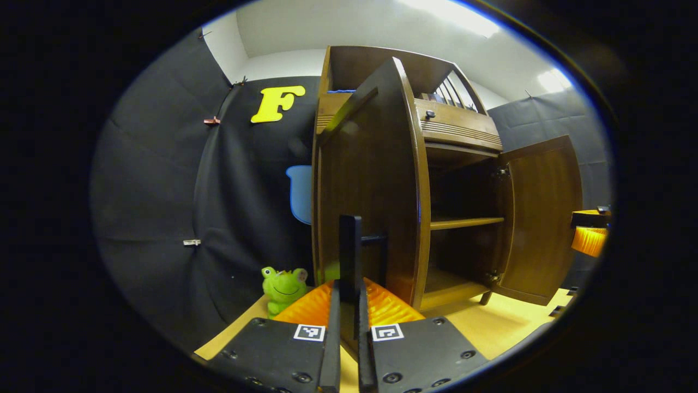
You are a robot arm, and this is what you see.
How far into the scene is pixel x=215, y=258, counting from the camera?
64.1 centimetres

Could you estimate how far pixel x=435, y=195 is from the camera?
75.9 centimetres

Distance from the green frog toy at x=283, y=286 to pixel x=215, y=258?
52.8 centimetres

